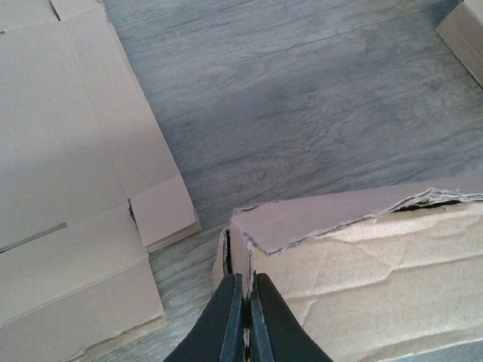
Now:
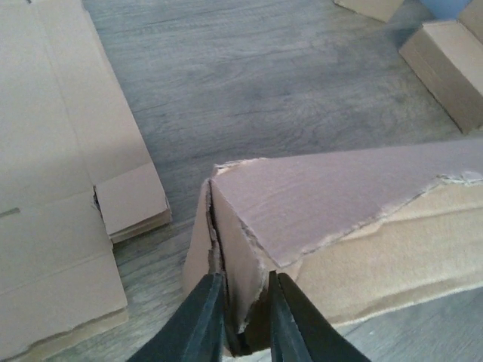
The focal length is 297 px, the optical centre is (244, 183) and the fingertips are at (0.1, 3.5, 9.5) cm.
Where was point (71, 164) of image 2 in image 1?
[107, 178]
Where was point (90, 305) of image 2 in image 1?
[132, 312]
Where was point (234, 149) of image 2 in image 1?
[258, 154]
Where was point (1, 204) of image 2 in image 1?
[51, 219]
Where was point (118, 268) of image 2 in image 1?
[154, 275]
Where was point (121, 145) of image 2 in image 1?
[150, 157]
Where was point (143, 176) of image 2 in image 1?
[172, 188]
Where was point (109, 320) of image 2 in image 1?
[149, 326]
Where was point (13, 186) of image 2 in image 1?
[59, 202]
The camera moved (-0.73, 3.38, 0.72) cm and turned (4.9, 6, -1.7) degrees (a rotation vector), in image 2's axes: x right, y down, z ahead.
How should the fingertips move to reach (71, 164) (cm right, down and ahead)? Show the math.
In image 1: (107, 178)
Lens distortion: small
Corrected for the turn = (107, 178) rotated by (-4.9, -6, 1.7) degrees = (67, 199)
Parallax in y = 199 - 164 = 35 px
Pixels from centre = 199 - 183 = 16 px
Depth = (focal length * move down - pixels from centre * move ahead) / parallax = (297 * 3.38 - 16 * 0.72) / 35 = (1003.86 - 11.52) / 35 = 992.34 / 35 = 28.4 cm
Right of the camera ~ -16.8 cm
Down from the camera ~ -1.9 cm
From the fingertips = (right, down, depth) - fingertips = (-16.8, -1.9, 28.4) - (0.1, 3.5, 9.5) = (-16.9, -5.4, 18.9) cm
Between the fingers? no
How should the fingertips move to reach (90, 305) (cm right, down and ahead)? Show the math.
In image 1: (132, 312)
Lens distortion: small
Corrected for the turn = (132, 312) rotated by (-4.9, -6, 1.7) degrees = (84, 347)
Parallax in y = 347 - 305 = 42 px
Pixels from centre = 347 - 183 = 164 px
Depth = (focal length * move down - pixels from centre * move ahead) / parallax = (297 * 3.38 - 164 * 0.72) / 42 = (1003.86 - 118.08) / 42 = 885.78 / 42 = 21.1 cm
Right of the camera = (x - centre x) * depth / focal length = (90 - 244) * 21.1 / 297 = -10.9 cm
Down from the camera = (y - centre y) * depth / focal length = (305 - 183) * 21.1 / 297 = 8.7 cm
From the fingertips = (right, down, depth) - fingertips = (-10.9, 8.7, 21.1) - (0.1, 3.5, 9.5) = (-11.0, 5.2, 11.6) cm
Between the fingers? no
